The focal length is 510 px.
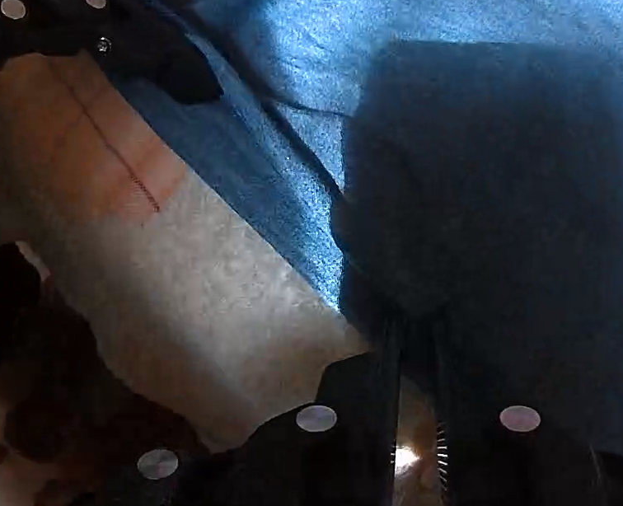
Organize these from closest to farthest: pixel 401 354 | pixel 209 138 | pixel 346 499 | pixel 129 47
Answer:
pixel 346 499 < pixel 401 354 < pixel 129 47 < pixel 209 138

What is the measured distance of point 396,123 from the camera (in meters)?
0.141

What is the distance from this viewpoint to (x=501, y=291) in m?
0.117

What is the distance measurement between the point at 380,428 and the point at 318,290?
0.054 m

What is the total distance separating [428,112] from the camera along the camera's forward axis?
0.142 meters

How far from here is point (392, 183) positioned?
133 millimetres

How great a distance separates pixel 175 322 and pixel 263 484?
0.237 feet

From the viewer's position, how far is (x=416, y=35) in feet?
0.510

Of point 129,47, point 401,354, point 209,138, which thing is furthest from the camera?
point 209,138

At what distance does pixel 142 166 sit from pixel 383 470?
4.65 inches

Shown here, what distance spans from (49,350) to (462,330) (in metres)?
0.116

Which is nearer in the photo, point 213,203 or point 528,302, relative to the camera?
point 528,302

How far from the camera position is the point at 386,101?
14.5 centimetres

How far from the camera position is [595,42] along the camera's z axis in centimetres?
14.5

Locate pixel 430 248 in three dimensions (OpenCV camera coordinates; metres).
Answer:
(0.030, -0.001, 0.125)

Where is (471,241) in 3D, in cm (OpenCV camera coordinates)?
(4.0, -0.3, 12.4)

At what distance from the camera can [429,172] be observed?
0.133 metres

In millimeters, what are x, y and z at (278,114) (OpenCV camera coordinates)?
(-11, -40, 145)

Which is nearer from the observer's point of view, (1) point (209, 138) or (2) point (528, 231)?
(2) point (528, 231)

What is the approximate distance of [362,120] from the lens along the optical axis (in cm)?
14.2

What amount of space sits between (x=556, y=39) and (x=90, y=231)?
0.166 m

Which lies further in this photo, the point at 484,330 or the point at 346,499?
the point at 484,330

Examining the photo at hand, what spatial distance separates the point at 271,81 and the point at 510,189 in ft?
0.262
